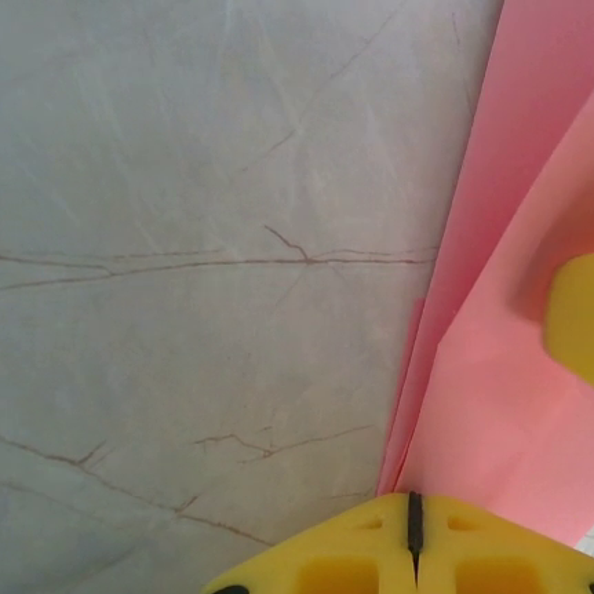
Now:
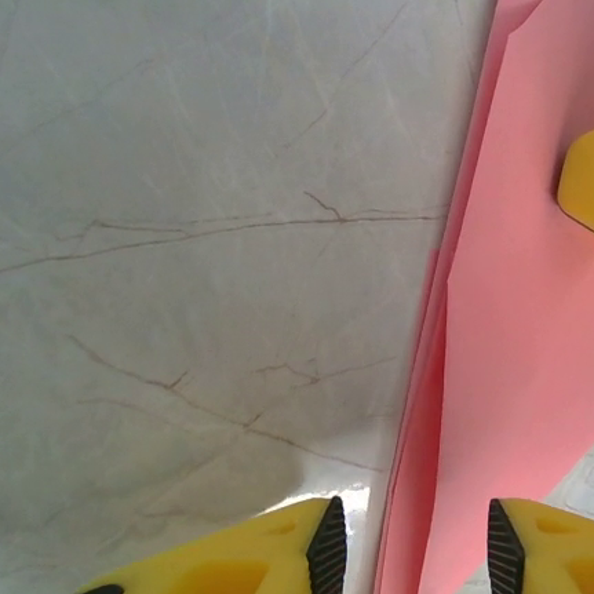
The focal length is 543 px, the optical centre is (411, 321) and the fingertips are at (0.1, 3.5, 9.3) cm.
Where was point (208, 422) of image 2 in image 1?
[128, 507]
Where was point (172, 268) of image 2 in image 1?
[89, 313]
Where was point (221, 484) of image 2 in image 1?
[140, 585]
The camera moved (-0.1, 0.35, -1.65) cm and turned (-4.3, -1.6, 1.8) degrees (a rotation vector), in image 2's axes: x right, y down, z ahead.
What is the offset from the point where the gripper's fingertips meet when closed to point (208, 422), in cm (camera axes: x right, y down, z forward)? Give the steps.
In image 1: (128, 507)
Lens distortion: small
Corrected for the turn = (128, 507) rotated by (4.3, 1.6, -1.8) degrees = (158, 469)
Shift in x = 158 - 208 = -50 px
Pixels from centre = 158 - 411 = -253 px
Depth = (focal length × move right - pixels from centre × move ahead) / shift = (543 × (-0.1) - (-253) × (-1.65)) / (-50) = (-54.3 - 417.45) / (-50) = -471.75 / (-50) = 9.4 cm
Right of the camera = (x - centre x) × depth / focal length = (208 - 411) × 9.4 / 543 = -3.5 cm
Down from the camera = (y - centre y) × depth / focal length = (422 - 321) × 9.4 / 543 = 1.7 cm
Offset = (right, down, depth) - fingertips = (-3.5, 1.7, 9.4) - (0.1, 3.5, 9.3) = (-3.6, -1.8, 0.1) cm
If I closed now, would that point be between the fingertips? maybe
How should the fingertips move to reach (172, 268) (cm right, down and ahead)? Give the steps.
In image 1: (89, 313)
Lens distortion: small
Corrected for the turn = (89, 313) rotated by (4.3, 1.6, -1.8) degrees = (107, 282)
Shift in x = 107 - 172 = -65 px
Pixels from centre = 107 - 411 = -304 px
Depth = (focal length × move right - pixels from centre × move ahead) / shift = (543 × (-0.1) - (-304) × (-1.65)) / (-65) = (-54.3 - 501.6) / (-65) = -555.9 / (-65) = 8.6 cm
Right of the camera = (x - centre x) × depth / focal length = (172 - 411) × 8.6 / 543 = -3.8 cm
Down from the camera = (y - centre y) × depth / focal length = (268 - 321) × 8.6 / 543 = -0.8 cm
Offset = (right, down, depth) - fingertips = (-3.8, -0.8, 8.6) - (0.1, 3.5, 9.3) = (-3.9, -4.3, -0.7) cm
If I closed now, would that point be between the fingertips? no
